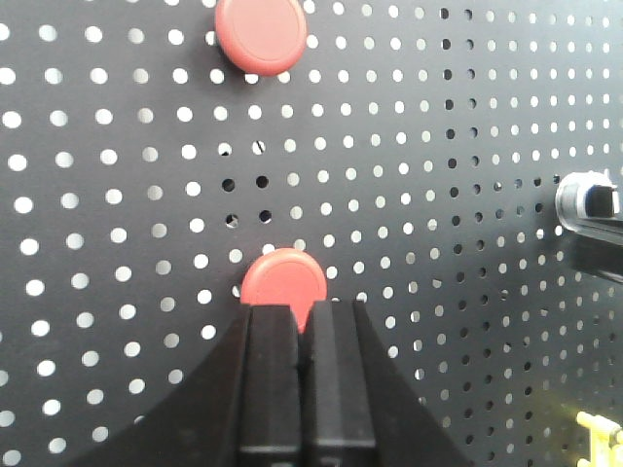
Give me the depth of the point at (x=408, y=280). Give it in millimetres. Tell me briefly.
The camera sees the point at (x=408, y=280) at a depth of 249mm.
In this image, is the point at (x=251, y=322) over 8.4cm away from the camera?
yes
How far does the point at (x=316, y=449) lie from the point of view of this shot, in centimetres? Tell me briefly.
Relative to the camera, the point at (x=316, y=449) sits at a depth of 7.4cm.
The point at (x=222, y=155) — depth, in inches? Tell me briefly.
The point at (x=222, y=155) sits 8.1in from the camera.
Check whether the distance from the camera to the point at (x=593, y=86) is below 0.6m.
yes
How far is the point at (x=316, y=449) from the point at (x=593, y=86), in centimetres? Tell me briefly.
From the point at (x=316, y=449) to the point at (x=593, y=86) it is 31.3cm.
